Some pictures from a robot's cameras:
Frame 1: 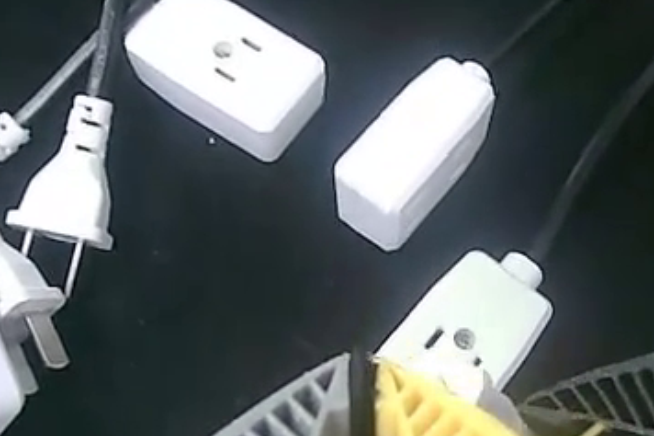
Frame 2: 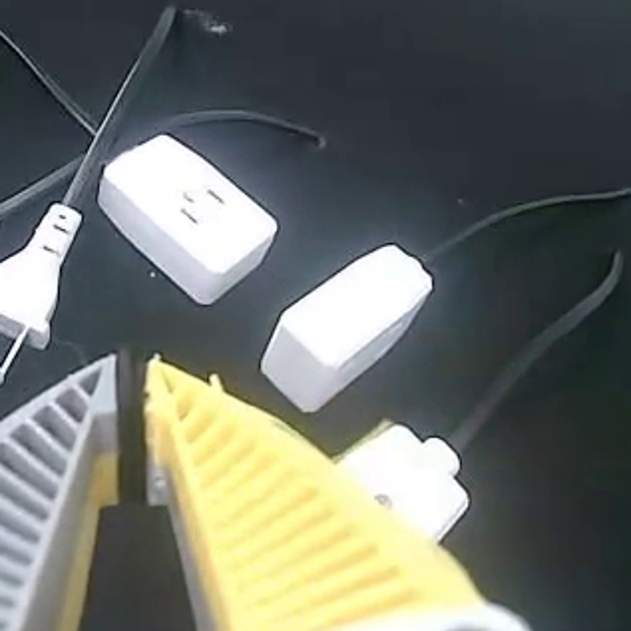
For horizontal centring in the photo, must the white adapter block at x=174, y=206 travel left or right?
Right
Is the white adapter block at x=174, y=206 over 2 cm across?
Yep
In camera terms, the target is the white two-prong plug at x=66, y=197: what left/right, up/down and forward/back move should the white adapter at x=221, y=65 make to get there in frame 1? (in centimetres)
Left 3 cm, down 4 cm and back 1 cm
